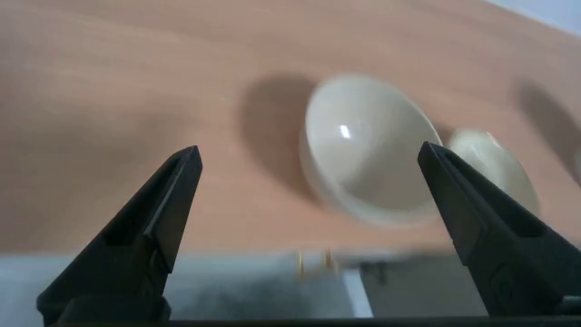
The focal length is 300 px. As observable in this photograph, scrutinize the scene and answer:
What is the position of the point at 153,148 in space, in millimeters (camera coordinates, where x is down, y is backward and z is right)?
(-16, -258, -119)

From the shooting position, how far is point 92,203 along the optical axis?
0.755 feet

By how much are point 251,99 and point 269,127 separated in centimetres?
3.4

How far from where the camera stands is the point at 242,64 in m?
0.309

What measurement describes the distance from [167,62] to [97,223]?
15.6cm

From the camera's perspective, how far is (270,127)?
30.4cm

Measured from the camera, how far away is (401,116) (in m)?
0.301

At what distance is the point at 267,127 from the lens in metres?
0.303

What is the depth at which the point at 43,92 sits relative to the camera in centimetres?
23.3

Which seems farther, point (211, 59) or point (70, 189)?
point (211, 59)

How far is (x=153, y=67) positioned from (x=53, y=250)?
0.171 metres

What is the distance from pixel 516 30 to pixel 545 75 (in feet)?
0.379

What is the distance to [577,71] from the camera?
0.647 meters

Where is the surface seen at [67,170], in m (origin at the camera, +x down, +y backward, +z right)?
(0.002, -0.231, -0.175)

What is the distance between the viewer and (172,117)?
0.271 meters

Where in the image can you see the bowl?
(369,149)
